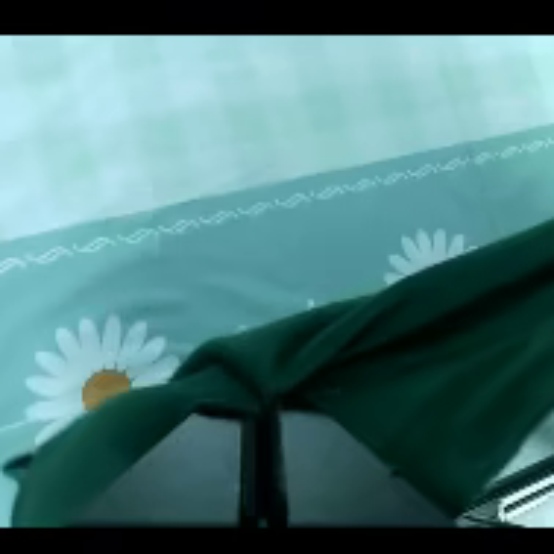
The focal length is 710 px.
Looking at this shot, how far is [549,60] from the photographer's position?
72.9 cm

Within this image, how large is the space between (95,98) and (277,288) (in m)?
0.212

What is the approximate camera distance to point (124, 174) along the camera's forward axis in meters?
0.561

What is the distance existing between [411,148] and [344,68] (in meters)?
0.095

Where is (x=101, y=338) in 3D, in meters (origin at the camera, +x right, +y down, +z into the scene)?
(-0.132, 0.046, 0.529)

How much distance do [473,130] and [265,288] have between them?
269 mm

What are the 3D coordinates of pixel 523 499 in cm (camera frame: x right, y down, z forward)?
(21.7, 19.7, 61.9)

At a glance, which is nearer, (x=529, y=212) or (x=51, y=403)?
(x=51, y=403)

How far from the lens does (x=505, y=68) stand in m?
0.708

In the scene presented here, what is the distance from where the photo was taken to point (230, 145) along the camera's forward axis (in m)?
0.596

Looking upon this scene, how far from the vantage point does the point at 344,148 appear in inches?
24.87

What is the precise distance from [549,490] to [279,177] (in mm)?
367

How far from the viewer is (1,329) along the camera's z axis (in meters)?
0.508

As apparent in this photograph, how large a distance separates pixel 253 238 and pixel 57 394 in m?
0.198

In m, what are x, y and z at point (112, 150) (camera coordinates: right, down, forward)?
(-0.131, -0.101, 0.562)

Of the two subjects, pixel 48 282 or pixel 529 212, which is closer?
pixel 48 282

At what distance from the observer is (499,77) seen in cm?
70.4

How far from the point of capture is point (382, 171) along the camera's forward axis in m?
0.639

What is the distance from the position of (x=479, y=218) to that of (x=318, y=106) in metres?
0.184

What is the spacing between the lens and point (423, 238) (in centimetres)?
63.9
